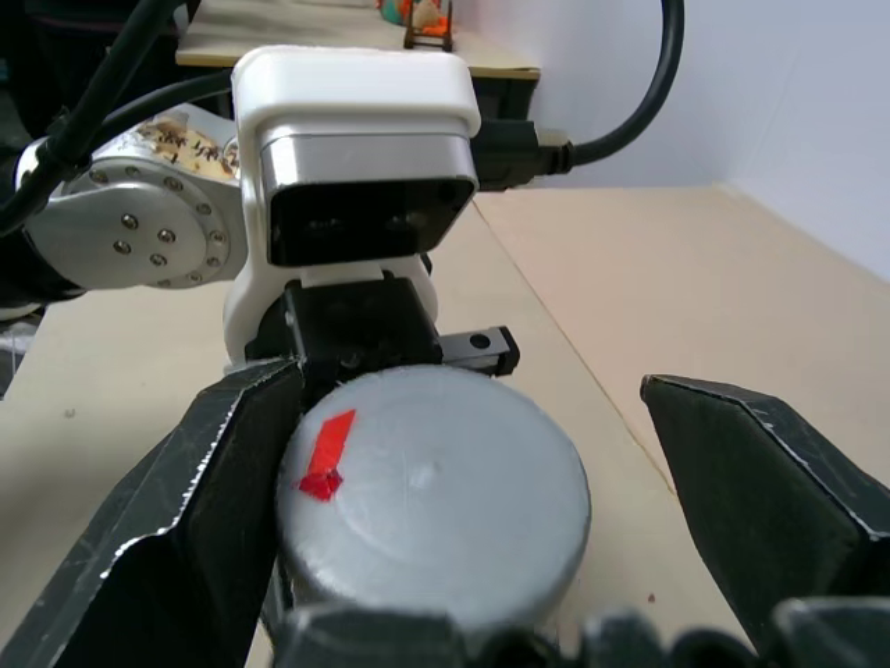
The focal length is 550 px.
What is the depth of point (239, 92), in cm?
10.5
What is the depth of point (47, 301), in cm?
21.9
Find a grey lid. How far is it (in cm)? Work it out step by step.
Pixel: (459, 511)
Endpoints: (285, 458), (587, 529)
Apparent span = √((587 − 285)² + (529 − 458)²) = 310 px
Physical span ≈ 4.7 cm
Distance from the camera = focal length × physical span / apparent span = 550 × 4.7 / 310 = 8.3 cm
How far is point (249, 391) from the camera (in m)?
0.075
